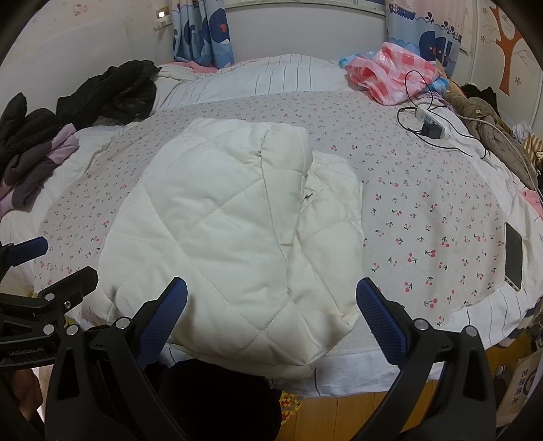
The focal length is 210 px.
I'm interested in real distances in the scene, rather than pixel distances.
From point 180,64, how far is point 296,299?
4.164ft

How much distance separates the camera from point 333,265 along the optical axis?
0.617 ft

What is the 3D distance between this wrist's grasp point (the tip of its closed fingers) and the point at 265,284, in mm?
27

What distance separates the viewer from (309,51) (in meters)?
0.883

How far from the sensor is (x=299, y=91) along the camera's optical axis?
680 millimetres

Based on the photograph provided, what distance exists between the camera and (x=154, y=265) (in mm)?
149

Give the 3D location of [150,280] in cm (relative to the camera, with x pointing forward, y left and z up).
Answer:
(14.2, 9.4, -4.6)

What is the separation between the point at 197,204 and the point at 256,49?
1.208 m

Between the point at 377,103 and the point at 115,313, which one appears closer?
the point at 115,313

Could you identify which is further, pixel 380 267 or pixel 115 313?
pixel 380 267

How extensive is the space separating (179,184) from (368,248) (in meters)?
0.248

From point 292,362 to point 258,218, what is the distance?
123mm

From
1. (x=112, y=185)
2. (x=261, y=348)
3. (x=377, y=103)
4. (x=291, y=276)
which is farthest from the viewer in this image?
(x=377, y=103)

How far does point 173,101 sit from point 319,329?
0.982 meters

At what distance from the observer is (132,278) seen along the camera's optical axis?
0.468ft

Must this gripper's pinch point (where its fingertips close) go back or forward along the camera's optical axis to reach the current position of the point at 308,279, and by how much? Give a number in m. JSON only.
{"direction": "forward", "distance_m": 0.051}

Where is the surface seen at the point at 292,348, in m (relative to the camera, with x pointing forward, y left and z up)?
(0.135, -0.017, -0.094)

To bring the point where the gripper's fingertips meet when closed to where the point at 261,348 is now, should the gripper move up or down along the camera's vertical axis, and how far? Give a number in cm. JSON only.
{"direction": "down", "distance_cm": 5.5}

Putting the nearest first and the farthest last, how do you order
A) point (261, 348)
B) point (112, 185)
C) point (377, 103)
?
point (261, 348)
point (112, 185)
point (377, 103)

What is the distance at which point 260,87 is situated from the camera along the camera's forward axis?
71.6 cm

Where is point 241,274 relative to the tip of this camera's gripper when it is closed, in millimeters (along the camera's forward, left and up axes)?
(23, 22, -4)

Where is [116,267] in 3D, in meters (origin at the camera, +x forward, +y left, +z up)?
(0.150, 0.139, -0.042)

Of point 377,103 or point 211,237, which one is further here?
point 377,103

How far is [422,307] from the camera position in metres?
0.198

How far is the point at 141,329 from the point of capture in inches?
2.41

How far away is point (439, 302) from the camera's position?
193 millimetres

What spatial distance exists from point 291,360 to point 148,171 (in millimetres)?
254
